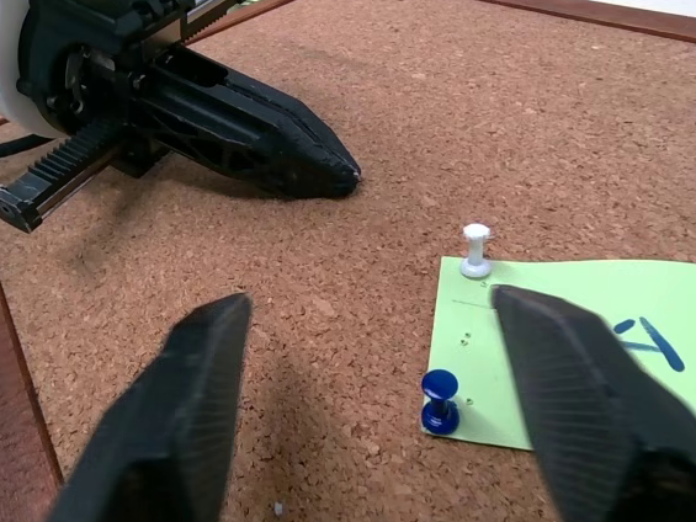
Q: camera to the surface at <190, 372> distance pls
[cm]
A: 7.6 cm
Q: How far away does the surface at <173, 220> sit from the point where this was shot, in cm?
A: 16.1 cm
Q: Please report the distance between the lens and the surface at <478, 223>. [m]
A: 0.141 m
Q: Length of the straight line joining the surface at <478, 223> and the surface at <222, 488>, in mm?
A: 98 mm
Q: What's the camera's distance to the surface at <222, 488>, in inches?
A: 3.2 in
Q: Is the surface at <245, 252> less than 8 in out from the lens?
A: yes
